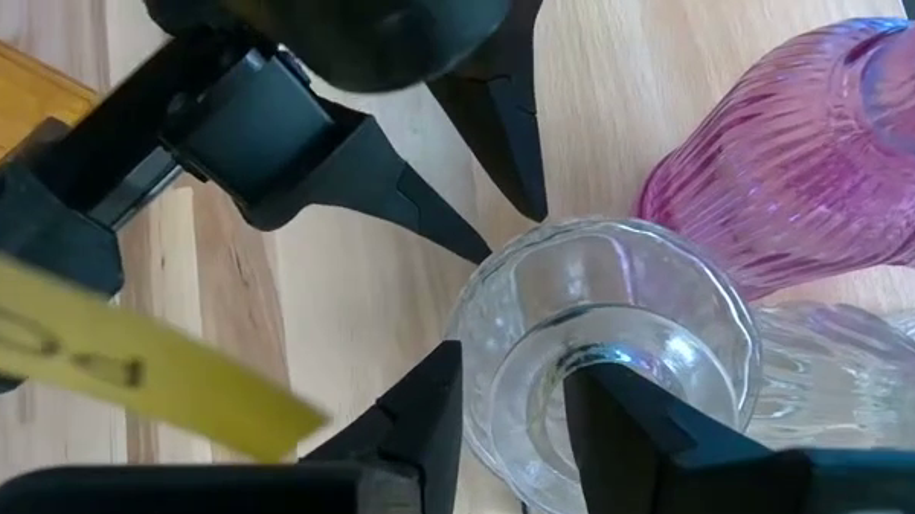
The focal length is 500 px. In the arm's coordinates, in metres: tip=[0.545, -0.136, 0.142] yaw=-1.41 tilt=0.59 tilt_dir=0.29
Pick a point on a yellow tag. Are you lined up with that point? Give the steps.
Yellow tag: at (48, 334)
Where the gripper would land: (513, 358)
Error right in the image: about -0.070 m
Error up in the image: about 0.001 m
Image right, in the arm's axes = (cos(yaw), sin(yaw)) = (cos(-1.41), sin(-1.41)) = (0.160, -0.987)
Image up, in the arm's axes = (-sin(yaw), cos(yaw)) = (0.987, 0.160)
Move = error right * image right + error up * image up = -0.070 * (0.160, -0.987) + 0.001 * (0.987, 0.160) = (-0.010, 0.069) m
New position = tip + move = (0.545, -0.136) + (-0.010, 0.069) = (0.535, -0.067) m
Distance to move = sqrt((-0.010)^2 + 0.069^2) = 0.070 m
Lined up (within 0.02 m)? 0.070 >= 0.02, so no
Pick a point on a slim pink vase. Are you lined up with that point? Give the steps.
Slim pink vase: at (799, 188)
Where the gripper would land: (513, 358)
Error right in the image: about 0.069 m
Error up in the image: about 0.040 m
Image right, in the arm's axes = (cos(yaw), sin(yaw)) = (cos(-1.41), sin(-1.41)) = (0.160, -0.987)
Image up, in the arm's axes = (-sin(yaw), cos(yaw)) = (0.987, 0.160)
Move = error right * image right + error up * image up = 0.069 * (0.160, -0.987) + 0.040 * (0.987, 0.160) = (0.051, -0.062) m
New position = tip + move = (0.545, -0.136) + (0.051, -0.062) = (0.596, -0.198) m
Distance to move = sqrt(0.051^2 + (-0.062)^2) = 0.080 m
Lined up (within 0.02 m)? 0.080 >= 0.02, so no
